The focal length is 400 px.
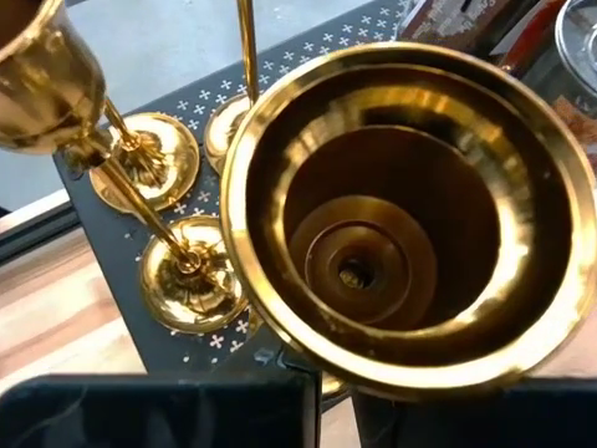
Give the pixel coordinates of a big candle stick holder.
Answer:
[413, 218]

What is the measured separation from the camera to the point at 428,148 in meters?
0.092

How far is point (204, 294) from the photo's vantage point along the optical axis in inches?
8.34

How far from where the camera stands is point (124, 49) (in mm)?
1345

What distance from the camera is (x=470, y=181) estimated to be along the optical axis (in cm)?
8.8

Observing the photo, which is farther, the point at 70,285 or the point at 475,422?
the point at 70,285

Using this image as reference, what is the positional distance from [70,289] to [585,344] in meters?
0.461

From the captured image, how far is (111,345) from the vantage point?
1.122 ft

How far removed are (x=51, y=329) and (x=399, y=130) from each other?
0.362 m

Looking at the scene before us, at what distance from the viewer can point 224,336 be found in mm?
218

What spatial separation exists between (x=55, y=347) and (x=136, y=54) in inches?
49.47

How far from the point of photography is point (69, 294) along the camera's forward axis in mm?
349

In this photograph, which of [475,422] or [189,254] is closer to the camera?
[475,422]

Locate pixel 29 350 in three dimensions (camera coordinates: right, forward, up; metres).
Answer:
(-0.230, 0.335, -0.108)

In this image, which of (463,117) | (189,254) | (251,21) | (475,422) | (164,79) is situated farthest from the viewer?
(164,79)

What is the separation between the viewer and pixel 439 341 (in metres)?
0.068

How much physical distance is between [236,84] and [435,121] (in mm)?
203

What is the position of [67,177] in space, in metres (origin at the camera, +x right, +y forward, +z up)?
(-0.140, 0.240, 0.028)
